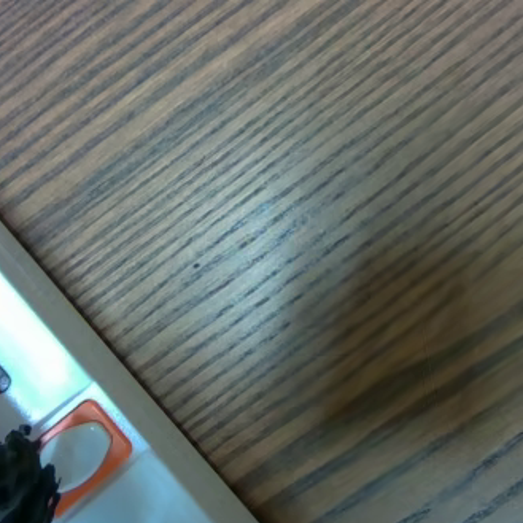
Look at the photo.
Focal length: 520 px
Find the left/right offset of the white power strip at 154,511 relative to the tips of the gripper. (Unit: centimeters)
3.4 left
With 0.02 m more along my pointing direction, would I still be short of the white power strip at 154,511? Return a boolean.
false
